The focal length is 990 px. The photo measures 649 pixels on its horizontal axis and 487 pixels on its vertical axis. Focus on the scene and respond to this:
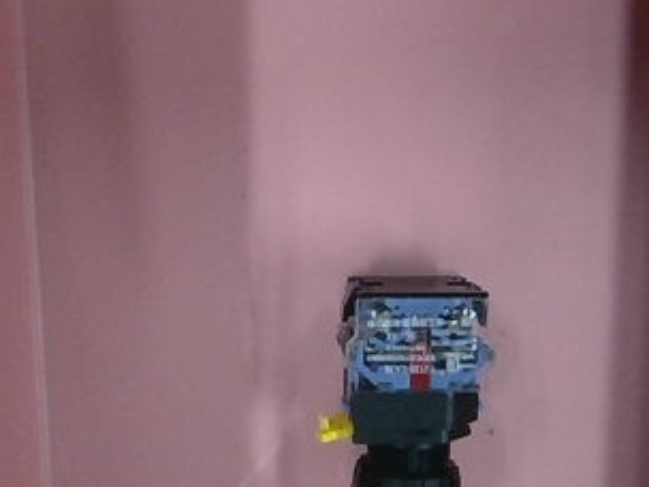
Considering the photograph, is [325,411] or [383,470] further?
[325,411]

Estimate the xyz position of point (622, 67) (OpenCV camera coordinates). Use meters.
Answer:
(0.078, -0.046, 0.261)

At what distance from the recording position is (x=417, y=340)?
240mm

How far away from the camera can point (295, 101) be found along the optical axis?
255mm

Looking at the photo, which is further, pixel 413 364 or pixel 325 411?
pixel 325 411

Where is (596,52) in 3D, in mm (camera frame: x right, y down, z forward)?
(71, -50, 260)

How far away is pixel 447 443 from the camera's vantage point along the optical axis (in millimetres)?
250

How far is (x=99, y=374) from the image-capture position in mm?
261

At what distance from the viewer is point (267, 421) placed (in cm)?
26.9

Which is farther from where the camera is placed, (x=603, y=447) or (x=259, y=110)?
(x=603, y=447)

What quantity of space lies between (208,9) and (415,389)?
0.107 m

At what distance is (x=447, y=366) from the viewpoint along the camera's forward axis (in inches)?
9.47

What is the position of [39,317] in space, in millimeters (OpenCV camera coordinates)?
(-74, 19, 257)

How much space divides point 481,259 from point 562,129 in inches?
1.58

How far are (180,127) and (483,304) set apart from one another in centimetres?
8.8

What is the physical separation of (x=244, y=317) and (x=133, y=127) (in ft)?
0.188

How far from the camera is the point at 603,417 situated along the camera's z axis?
0.911 ft

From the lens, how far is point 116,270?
0.843 ft

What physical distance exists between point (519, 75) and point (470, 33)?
17mm

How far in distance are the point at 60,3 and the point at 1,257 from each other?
0.212 ft

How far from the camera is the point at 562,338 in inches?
10.74
